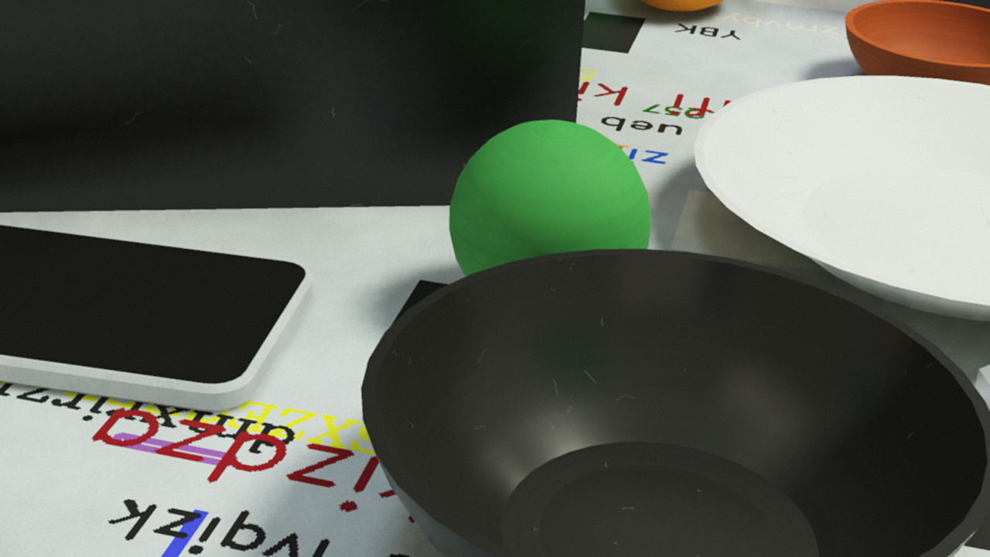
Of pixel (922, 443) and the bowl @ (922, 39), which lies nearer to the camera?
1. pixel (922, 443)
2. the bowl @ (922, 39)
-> 1
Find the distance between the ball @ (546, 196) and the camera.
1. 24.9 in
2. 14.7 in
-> 2
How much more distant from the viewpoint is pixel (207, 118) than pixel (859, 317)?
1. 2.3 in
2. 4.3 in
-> 2
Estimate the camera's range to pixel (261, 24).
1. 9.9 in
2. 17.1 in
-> 2
